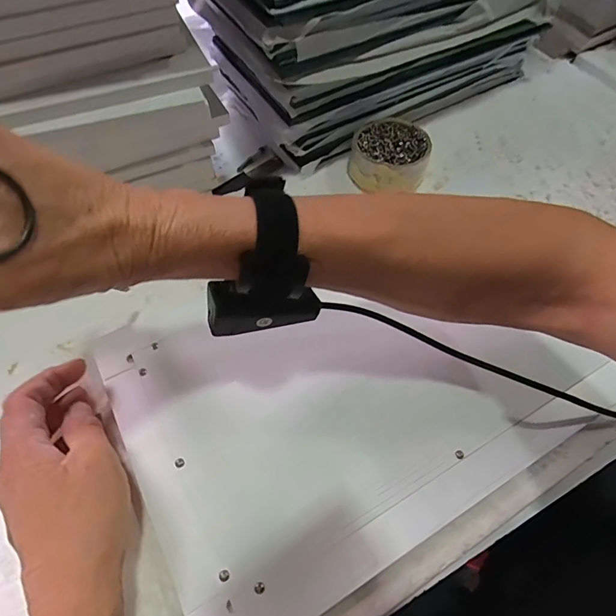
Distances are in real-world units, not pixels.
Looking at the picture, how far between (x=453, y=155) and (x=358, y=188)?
0.14m

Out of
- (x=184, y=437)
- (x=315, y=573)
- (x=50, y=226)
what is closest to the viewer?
(x=50, y=226)

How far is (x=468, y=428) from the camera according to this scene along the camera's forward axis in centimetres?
32.5

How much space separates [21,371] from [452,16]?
54.1cm

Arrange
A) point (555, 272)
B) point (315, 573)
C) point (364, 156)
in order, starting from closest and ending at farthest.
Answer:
point (555, 272) → point (315, 573) → point (364, 156)

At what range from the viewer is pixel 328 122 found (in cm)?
47.6

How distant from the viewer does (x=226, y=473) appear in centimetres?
30.8

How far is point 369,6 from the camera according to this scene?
39.3 centimetres

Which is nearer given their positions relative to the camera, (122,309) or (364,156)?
(122,309)

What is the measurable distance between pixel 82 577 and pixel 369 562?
0.573 feet

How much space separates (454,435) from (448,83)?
41.6 centimetres

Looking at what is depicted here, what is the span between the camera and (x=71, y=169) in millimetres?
182

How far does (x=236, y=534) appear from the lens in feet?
0.94

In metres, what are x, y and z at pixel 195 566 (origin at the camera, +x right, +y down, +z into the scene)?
(-0.073, 0.167, 0.274)

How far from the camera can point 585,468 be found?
331mm

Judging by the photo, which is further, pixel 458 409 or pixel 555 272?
pixel 458 409

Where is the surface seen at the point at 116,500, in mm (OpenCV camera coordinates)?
(-115, 116, 257)

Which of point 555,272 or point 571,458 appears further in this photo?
point 571,458

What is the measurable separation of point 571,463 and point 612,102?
508 mm

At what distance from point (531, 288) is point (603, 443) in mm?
183

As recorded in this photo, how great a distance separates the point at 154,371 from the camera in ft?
1.13

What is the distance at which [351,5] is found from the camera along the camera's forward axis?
15.01 inches

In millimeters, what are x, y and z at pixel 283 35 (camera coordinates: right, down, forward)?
(-21, -234, 366)
